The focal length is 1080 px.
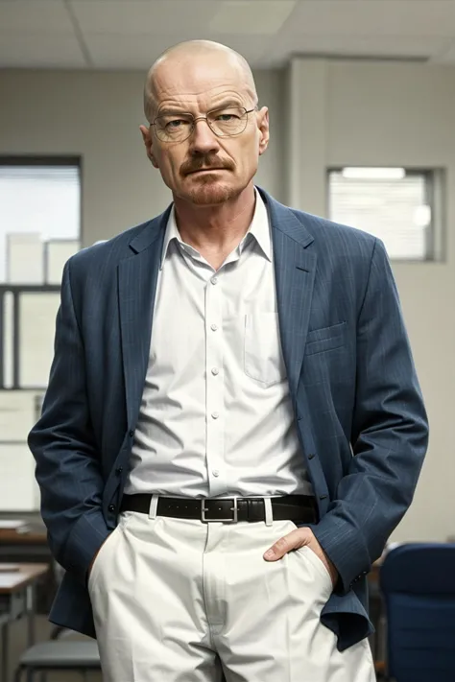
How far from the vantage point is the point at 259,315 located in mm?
1630

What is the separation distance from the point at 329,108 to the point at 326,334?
17.2 feet

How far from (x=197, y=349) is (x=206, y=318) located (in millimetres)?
49

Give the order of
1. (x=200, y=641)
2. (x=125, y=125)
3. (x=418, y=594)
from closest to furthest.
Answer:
1. (x=200, y=641)
2. (x=418, y=594)
3. (x=125, y=125)

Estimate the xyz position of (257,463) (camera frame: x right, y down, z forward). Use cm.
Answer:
(4, 18, 157)

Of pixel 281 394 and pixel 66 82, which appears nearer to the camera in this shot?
pixel 281 394

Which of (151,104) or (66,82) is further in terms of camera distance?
(66,82)

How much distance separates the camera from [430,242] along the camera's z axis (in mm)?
6836

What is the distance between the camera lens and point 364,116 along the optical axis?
22.0 ft

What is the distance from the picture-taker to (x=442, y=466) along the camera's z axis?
6582 millimetres

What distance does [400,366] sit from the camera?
1.63m

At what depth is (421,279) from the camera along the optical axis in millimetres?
6695

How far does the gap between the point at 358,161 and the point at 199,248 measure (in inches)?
202

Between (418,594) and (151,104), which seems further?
(418,594)

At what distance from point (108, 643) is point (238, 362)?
0.45 meters

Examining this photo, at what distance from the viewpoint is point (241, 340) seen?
1618 mm

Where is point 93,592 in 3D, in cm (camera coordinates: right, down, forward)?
(-20, 37, 159)

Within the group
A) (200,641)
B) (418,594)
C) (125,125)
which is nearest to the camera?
(200,641)

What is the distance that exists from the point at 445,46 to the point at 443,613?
402 centimetres

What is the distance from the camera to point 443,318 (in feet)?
22.0

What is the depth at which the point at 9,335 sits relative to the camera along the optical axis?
678cm

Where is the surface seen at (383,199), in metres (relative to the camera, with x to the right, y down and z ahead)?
(0.98, -0.88, 6.79)

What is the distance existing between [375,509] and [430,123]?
550cm
